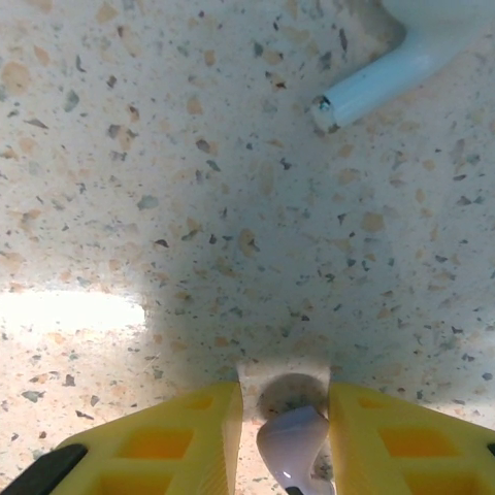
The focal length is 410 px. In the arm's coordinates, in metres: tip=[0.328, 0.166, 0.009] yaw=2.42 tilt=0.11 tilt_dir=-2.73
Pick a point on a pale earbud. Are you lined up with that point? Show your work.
Pale earbud: pixel (290, 440)
Where the gripper would land: (282, 401)
Gap right in the picture: about 0.000 m
Gap up in the picture: about -0.004 m
Picture right, in the arm's axes = (cos(yaw), sin(yaw)) = (cos(2.42), sin(2.42)) = (-0.751, 0.661)
Picture up, in the arm's axes = (-sin(yaw), cos(yaw)) = (-0.661, -0.751)
Move = gap right * picture right + gap up * picture up = 0.000 * (-0.751, 0.661) + (-0.004) * (-0.661, -0.751) = (0.003, 0.003) m
Goal = tip + move = (0.328, 0.166) + (0.003, 0.003) = (0.331, 0.169) m
Length of the move = sqrt(0.003^2 + 0.003^2) = 0.004 m
Lined up (within 0.02 m)? 0.004 < 0.02, so yes
